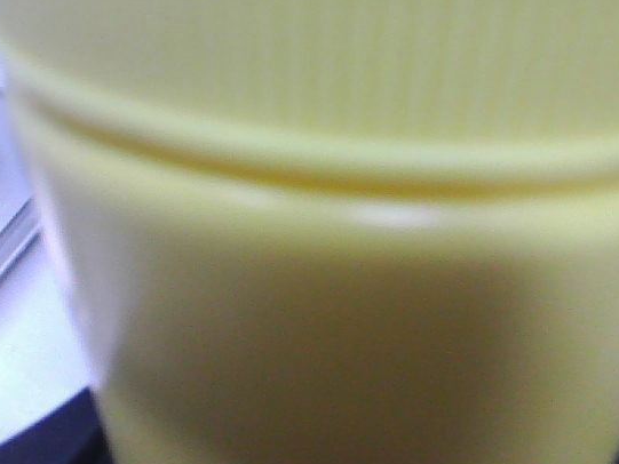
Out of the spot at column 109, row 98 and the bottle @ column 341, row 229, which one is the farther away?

spot at column 109, row 98

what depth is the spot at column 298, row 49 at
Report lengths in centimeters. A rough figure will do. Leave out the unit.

10

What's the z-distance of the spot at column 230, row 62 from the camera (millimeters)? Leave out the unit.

103

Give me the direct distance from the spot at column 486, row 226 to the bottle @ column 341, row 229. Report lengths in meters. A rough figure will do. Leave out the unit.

0.03

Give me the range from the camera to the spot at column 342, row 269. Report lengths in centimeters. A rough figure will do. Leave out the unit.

7

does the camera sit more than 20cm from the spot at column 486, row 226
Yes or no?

no

